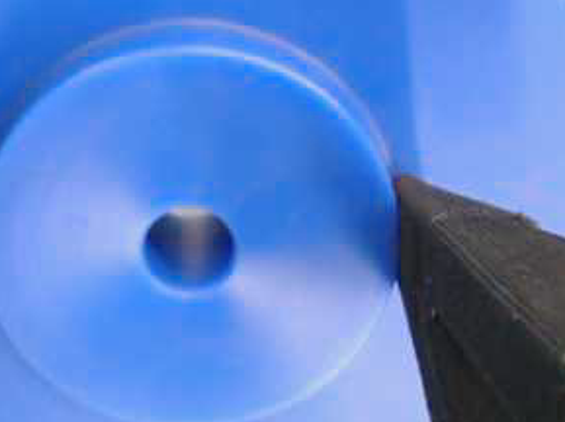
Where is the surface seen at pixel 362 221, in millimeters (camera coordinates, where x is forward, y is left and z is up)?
(150, -10, -1)

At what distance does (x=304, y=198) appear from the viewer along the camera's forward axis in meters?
0.149

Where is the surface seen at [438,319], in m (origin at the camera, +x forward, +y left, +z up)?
(0.139, -0.017, -0.012)

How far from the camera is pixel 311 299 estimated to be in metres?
0.154

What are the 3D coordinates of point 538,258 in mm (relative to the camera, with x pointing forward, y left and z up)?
(121, -25, -5)

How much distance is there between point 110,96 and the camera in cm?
14.5

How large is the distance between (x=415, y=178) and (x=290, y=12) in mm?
27

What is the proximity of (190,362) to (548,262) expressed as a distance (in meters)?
0.057

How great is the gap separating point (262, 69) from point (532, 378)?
5.2cm

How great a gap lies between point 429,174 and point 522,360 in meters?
0.061

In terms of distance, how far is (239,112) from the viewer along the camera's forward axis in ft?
0.477

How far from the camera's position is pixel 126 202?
0.151 m

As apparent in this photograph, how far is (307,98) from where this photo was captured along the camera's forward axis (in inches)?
5.66

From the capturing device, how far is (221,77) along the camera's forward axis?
144mm

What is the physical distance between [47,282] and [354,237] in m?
0.038

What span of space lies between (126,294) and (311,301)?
0.023 m

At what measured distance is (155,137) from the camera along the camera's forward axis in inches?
5.81

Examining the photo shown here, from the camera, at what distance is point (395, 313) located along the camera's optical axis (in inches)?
6.35
